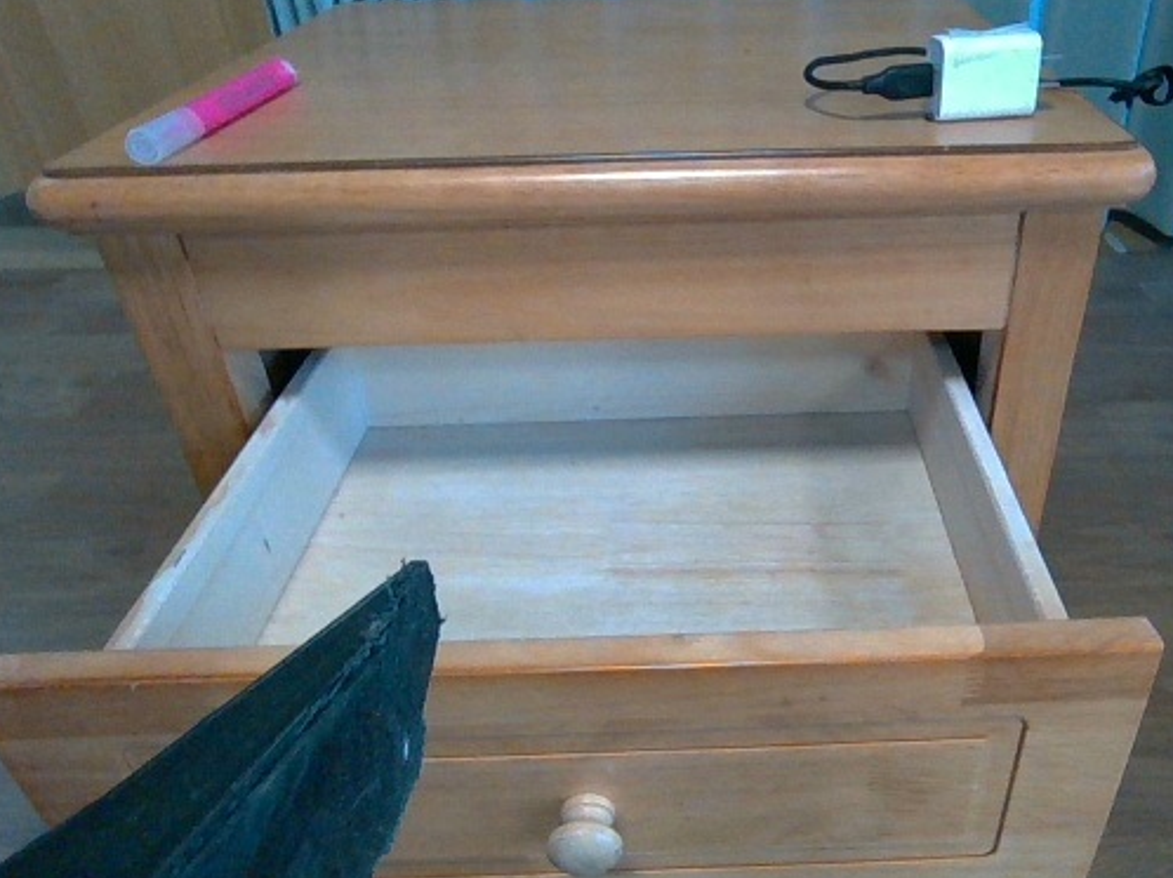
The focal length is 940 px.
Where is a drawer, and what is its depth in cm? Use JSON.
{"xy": [752, 606], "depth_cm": 44.1}
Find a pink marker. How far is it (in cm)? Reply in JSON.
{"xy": [196, 118], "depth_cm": 41.7}
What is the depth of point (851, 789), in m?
0.310
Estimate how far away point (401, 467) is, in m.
0.529
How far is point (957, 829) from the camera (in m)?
0.324
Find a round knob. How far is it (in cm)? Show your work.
Location: (582, 848)
Opposite edges: (572, 799), (593, 876)
Size in pixels = sqrt((593 - 572)**2 + (876 - 799)**2) = 80 px
Actual size ~ 2.4 cm
Depth = focal length * actual size / size in pixels = 940 * 2.4 / 80 = 28.2 cm
